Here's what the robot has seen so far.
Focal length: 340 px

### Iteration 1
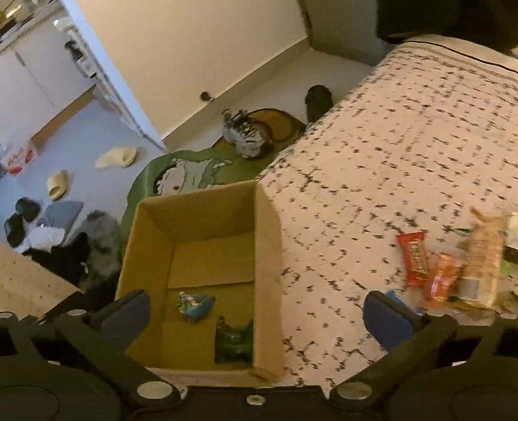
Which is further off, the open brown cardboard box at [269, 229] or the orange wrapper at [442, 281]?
The open brown cardboard box.
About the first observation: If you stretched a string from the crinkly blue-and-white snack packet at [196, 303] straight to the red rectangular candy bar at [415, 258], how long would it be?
Approx. 0.250 m.
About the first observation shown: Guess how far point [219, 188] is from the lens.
Approx. 0.369 m.

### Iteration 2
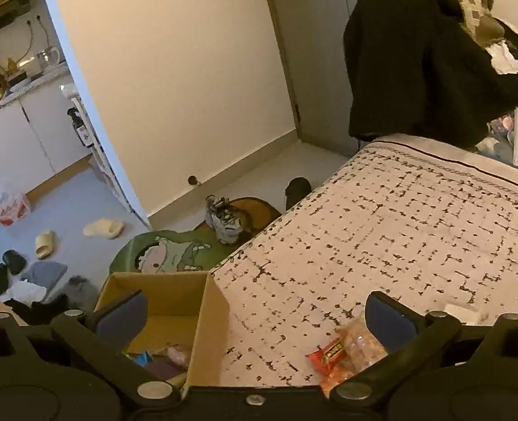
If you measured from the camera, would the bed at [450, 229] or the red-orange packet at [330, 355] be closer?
The red-orange packet.
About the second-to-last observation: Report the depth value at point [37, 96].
Approx. 1.875 m.
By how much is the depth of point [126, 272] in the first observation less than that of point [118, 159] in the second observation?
0.927 m.
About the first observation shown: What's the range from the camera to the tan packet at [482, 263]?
Approx. 0.257 m.
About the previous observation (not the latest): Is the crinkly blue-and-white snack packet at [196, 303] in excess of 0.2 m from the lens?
Yes.
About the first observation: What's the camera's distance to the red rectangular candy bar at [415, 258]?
Approx. 0.335 m.
